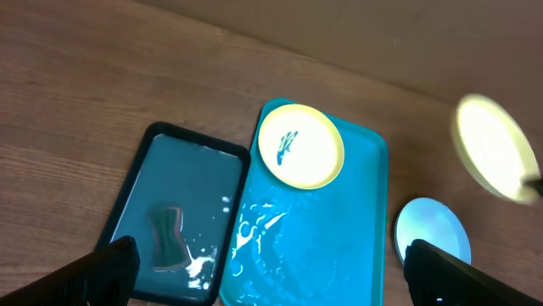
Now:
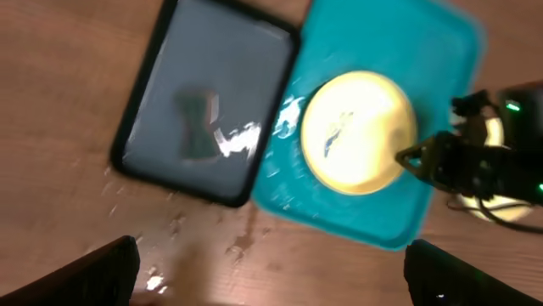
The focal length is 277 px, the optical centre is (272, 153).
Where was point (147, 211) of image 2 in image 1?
out of view
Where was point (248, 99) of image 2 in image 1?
[210, 207]
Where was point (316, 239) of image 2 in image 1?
out of view
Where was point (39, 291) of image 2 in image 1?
on the gripper
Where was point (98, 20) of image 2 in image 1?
[86, 159]
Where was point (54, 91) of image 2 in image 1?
[39, 220]
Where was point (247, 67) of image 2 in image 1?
[208, 182]
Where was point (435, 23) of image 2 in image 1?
[349, 135]
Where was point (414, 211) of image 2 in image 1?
[373, 290]
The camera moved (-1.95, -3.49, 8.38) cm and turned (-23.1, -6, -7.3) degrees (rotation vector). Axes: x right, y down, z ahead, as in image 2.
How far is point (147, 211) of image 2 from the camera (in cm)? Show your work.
Same point in image 1: out of view, so can't triangulate
Estimated depth ≈ 38.6 cm
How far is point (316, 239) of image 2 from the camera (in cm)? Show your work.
Same point in image 1: out of view, so can't triangulate
Estimated depth ≈ 44.2 cm
